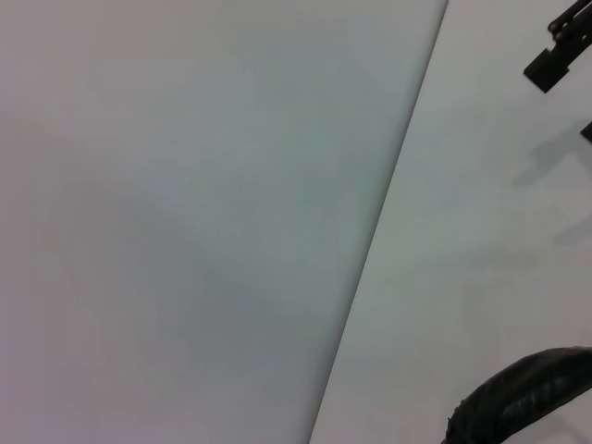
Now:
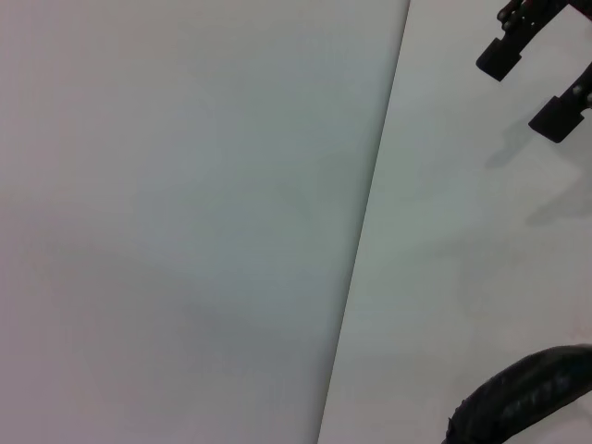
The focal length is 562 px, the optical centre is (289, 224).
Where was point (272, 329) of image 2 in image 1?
[276, 323]
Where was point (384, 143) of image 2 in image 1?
[406, 149]
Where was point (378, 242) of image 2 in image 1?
[391, 248]
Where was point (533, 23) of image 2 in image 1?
[584, 36]
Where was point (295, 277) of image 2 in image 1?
[304, 272]
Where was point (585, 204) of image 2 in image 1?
out of view
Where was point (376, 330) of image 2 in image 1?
[381, 336]
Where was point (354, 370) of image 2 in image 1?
[354, 373]
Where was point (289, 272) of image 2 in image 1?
[298, 267]
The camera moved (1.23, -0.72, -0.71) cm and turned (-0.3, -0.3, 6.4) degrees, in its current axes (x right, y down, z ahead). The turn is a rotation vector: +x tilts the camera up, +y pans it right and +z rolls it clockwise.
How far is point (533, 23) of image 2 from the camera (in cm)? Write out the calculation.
Match in image 1: (584, 36)
Lens distortion: small
Without the rotation = (584, 36) rotated by (0.3, 0.3, -6.4) degrees = (565, 0)
Disparity in x = 565 − 533 = 32 px
Pixels from centre = 565 − 289 = 276 px
Depth = (focal length × move right − pixels from centre × move ahead) / disparity = (562 × 1.23 − 276 × (-0.71)) / 32 = (691.26 − (-195.96)) / 32 = 887.22 / 32 = 27.7 cm
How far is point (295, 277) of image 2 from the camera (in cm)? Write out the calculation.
Match in image 1: (304, 272)
Lens distortion: small
Without the rotation = (304, 272) rotated by (0.3, 0.3, -6.4) degrees = (312, 267)
Disparity in x = 312 − 295 = 17 px
Pixels from centre = 312 − 289 = 23 px
Depth = (focal length × move right − pixels from centre × move ahead) / disparity = (562 × 1.23 − 23 × (-0.71)) / 17 = (691.26 − (-16.33)) / 17 = 707.59 / 17 = 41.6 cm
